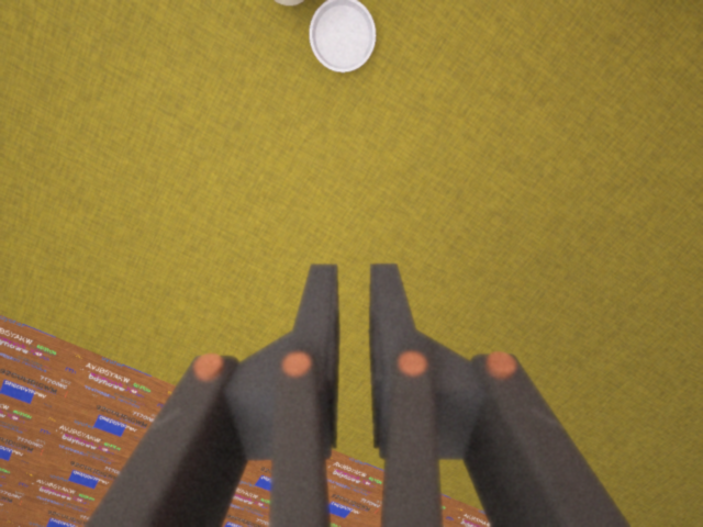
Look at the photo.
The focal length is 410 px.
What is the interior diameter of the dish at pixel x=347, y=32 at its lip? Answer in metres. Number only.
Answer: 0.047
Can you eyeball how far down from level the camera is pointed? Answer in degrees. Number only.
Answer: 65
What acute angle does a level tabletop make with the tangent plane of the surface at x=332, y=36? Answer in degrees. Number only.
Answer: 0
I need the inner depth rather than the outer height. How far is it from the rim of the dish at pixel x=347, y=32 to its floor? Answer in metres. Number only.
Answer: 0.011
